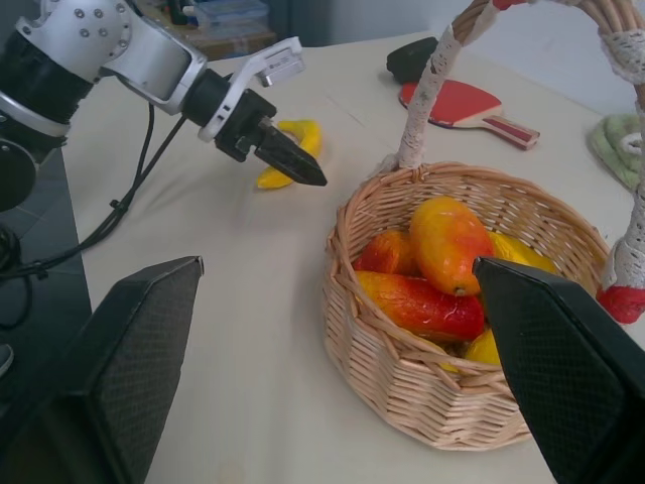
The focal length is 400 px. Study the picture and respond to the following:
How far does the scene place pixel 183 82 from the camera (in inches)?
12.13

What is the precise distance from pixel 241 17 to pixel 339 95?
0.66m

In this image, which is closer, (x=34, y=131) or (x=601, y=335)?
(x=601, y=335)

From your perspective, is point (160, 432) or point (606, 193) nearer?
point (160, 432)

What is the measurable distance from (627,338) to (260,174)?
40.5 centimetres

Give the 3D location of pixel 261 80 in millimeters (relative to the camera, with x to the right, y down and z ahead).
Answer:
(-44, -134, 338)

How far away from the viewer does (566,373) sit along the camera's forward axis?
0.07 metres

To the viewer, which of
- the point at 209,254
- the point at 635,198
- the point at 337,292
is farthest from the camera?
the point at 209,254

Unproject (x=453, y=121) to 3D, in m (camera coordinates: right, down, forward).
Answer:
(0.207, -0.175, 0.593)

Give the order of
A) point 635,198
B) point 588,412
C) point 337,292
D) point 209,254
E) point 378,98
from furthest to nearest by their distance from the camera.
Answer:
point 378,98 > point 209,254 > point 337,292 > point 635,198 > point 588,412

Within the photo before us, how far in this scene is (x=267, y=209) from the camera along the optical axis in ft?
1.42

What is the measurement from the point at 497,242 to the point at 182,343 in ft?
1.01

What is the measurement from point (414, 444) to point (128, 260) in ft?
0.94

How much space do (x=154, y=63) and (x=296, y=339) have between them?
0.24m

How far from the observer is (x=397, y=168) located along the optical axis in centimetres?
32.7

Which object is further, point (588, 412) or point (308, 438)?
point (308, 438)

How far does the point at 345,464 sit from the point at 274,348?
9.7 cm

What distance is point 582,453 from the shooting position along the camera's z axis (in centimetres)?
6.2

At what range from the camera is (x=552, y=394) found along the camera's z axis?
0.226ft

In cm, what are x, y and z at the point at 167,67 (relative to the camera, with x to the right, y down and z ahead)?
(-11.0, -13.0, 30.2)

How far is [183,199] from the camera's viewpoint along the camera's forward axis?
438 millimetres

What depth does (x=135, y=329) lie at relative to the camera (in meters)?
0.06

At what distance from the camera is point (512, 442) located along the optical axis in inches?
10.04
